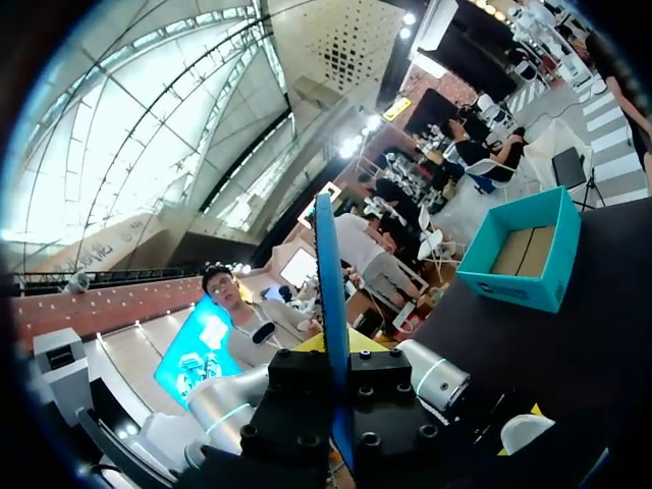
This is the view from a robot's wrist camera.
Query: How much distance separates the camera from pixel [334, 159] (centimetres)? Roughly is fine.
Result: 650
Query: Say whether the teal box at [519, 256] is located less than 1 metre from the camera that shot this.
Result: yes
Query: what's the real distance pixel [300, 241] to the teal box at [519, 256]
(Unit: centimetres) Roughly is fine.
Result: 708
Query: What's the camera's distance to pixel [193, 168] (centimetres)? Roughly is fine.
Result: 377
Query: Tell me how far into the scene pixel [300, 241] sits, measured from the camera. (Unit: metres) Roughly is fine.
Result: 7.32
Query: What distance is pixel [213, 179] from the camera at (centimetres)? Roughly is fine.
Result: 453
